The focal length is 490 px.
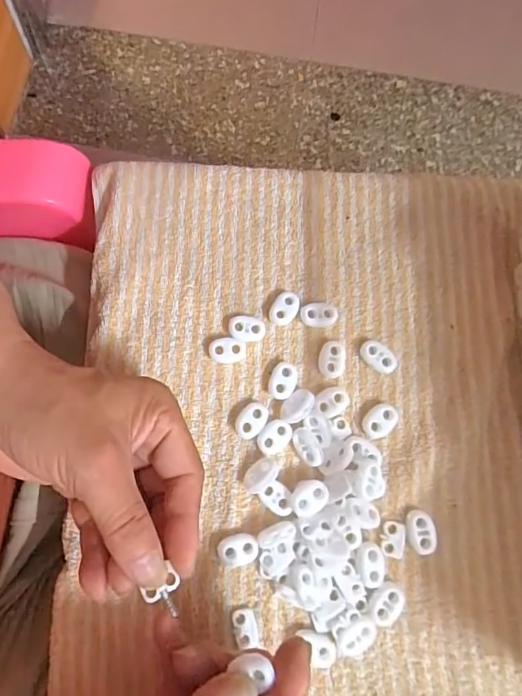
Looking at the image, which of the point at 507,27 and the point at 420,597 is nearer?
the point at 420,597

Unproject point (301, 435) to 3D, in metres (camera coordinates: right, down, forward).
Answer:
(0.020, 0.047, 0.301)

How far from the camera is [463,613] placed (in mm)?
316

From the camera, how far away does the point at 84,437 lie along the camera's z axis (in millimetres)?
211

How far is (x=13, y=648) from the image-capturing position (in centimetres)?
31.8

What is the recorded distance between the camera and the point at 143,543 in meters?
0.223

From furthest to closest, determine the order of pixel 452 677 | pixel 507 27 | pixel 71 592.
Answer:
pixel 507 27
pixel 452 677
pixel 71 592

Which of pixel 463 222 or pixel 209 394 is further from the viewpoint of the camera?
pixel 463 222

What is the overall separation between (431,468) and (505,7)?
1.538 metres

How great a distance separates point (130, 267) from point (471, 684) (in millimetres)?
295

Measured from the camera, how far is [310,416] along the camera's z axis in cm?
30.1

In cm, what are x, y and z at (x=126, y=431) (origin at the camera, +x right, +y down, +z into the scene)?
(-6.4, 3.8, 22.9)

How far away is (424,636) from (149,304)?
23.8 cm

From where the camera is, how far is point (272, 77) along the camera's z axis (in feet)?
2.909

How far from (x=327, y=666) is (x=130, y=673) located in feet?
0.342

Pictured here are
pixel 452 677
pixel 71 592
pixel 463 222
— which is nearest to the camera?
pixel 71 592

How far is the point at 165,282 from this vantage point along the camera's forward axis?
305 millimetres

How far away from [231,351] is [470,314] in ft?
0.501

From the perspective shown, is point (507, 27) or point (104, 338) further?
point (507, 27)

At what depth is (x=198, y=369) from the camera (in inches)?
11.94

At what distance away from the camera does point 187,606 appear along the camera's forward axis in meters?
0.287

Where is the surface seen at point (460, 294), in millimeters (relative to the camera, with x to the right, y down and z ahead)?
(123, -38, 337)

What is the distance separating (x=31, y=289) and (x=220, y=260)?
13.6cm
